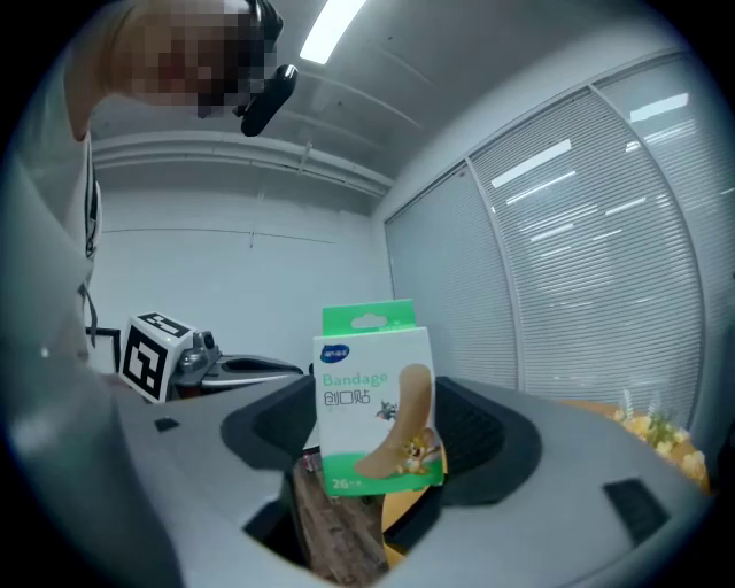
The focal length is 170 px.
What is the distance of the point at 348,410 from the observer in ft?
0.292

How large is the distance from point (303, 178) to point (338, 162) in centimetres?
62.0

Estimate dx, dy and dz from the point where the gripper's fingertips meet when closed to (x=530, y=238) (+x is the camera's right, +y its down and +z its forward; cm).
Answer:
(87.8, -35.7, 62.7)

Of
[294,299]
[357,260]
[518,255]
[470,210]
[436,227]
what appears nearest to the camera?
[518,255]

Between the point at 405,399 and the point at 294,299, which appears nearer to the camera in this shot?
the point at 405,399

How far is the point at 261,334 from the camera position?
1.247 meters

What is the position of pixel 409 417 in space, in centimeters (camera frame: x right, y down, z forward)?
(2.2, 7.4, 8.9)

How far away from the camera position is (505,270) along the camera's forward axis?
85.8cm

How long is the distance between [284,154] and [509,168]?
5.612 feet

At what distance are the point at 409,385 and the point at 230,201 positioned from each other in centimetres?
202.5

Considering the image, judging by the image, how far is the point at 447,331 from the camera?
1.218 metres

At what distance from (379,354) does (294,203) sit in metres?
1.966

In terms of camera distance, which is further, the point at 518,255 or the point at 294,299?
the point at 294,299

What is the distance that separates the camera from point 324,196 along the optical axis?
179.8 cm

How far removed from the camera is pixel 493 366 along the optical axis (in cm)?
91.3

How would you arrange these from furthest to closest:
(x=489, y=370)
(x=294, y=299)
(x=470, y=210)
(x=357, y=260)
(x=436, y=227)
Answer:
(x=357, y=260), (x=294, y=299), (x=436, y=227), (x=470, y=210), (x=489, y=370)

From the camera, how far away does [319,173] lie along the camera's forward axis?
140.2 centimetres

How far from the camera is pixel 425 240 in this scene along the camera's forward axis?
1.383 metres

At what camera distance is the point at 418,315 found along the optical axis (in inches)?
57.55

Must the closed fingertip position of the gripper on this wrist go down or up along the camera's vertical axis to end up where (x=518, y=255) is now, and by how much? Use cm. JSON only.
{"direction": "up", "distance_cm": 26.8}

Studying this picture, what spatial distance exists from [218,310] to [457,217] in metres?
1.962

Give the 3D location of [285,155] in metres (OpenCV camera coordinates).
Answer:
(-0.748, -1.193, 1.172)

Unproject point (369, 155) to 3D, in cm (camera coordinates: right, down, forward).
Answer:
(-3.6, -183.2, 194.5)

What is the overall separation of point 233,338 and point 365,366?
60.42 inches

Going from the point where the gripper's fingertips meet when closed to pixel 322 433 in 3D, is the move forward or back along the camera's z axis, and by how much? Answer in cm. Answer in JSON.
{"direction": "back", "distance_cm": 2.7}

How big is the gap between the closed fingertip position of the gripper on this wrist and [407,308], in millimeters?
52
